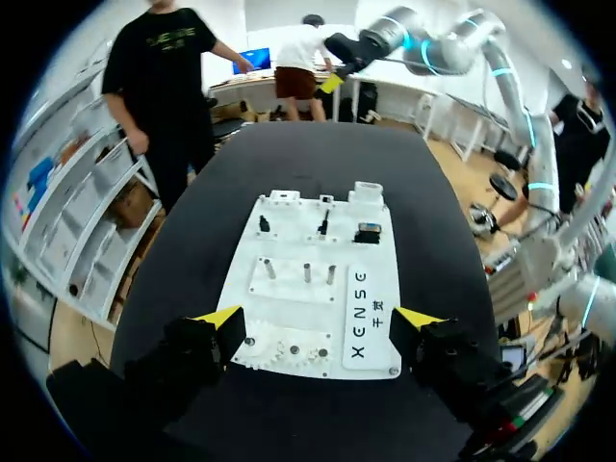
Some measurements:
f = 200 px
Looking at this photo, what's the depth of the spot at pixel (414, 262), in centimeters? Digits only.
29.9

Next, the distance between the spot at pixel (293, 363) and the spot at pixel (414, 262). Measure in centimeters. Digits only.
23.4

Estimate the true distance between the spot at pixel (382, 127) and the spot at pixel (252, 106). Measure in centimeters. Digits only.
257.2

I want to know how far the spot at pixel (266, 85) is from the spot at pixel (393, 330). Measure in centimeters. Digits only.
304.3

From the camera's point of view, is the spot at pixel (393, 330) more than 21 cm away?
No.

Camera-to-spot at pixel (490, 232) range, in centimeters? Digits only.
121.1

